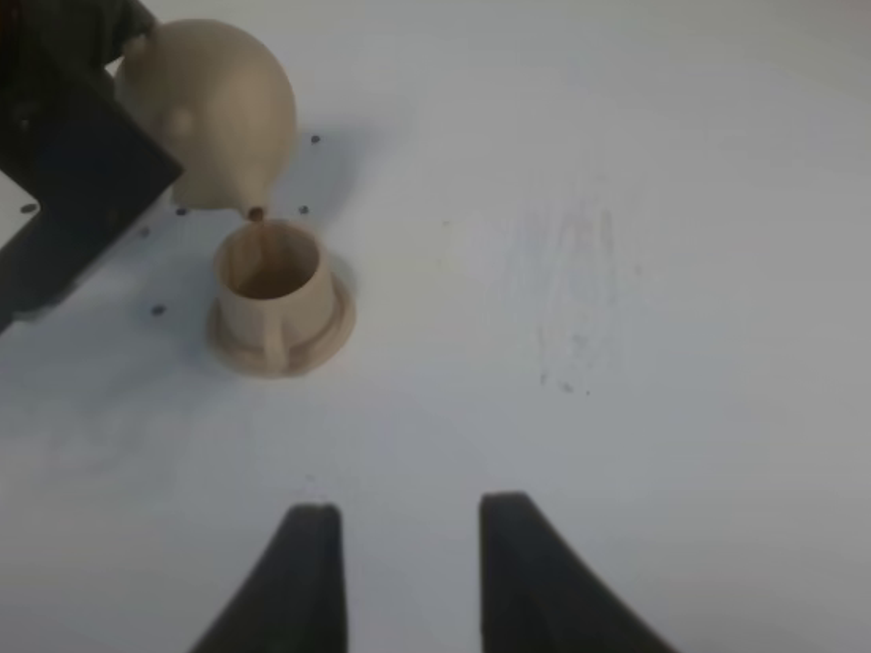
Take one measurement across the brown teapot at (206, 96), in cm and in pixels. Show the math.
Physical size ≈ 7.7 cm
Edge pixels: (167, 24), (266, 205)
Size in the image = √((266 - 167)² + (205 - 24)²) = 206 px
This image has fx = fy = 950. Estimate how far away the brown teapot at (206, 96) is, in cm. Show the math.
Distance = focal length × physical size / size in the image = 950 × 7.7 / 206 = 35.5 cm
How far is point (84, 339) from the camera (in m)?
0.475
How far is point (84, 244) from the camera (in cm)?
29.9
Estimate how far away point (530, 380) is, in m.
0.434
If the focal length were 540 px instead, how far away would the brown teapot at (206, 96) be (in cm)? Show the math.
Distance = focal length × physical size / size in the image = 540 × 7.7 / 206 = 20.2 cm
